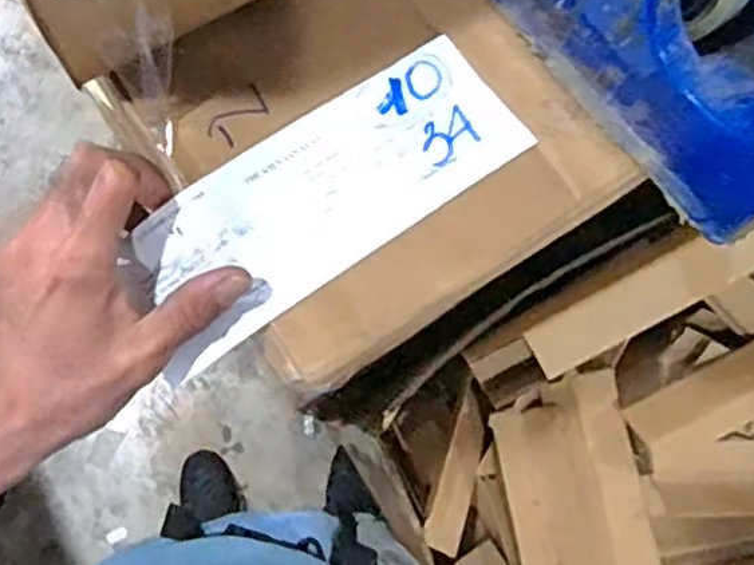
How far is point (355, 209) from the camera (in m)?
0.351
